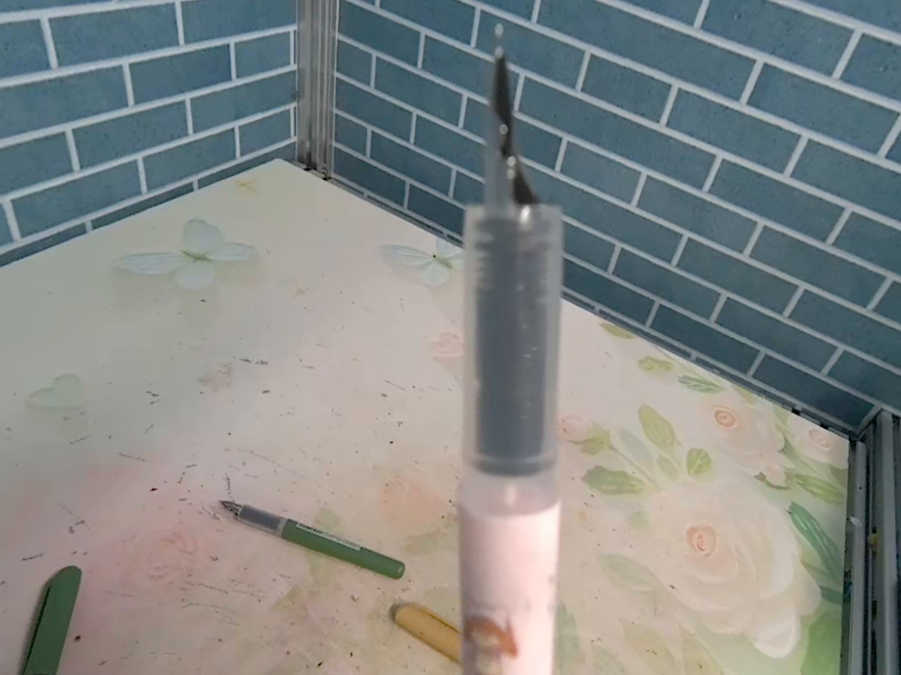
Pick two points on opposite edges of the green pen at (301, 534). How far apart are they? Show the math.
Actual span ≈ 12.5 cm
Opposite edges: (220, 503), (403, 574)
Span in the image = √((403 - 220)² + (574 - 503)²) = 196 px
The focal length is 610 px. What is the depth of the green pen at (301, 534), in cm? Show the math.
Distance = focal length · actual span / span in the image = 610 · 12.5 / 196 = 38.9 cm
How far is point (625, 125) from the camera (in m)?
0.618
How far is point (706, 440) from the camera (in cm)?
55.3
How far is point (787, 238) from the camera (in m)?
0.603
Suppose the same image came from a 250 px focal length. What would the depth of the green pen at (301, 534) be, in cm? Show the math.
Distance = focal length · actual span / span in the image = 250 · 12.5 / 196 = 15.9 cm
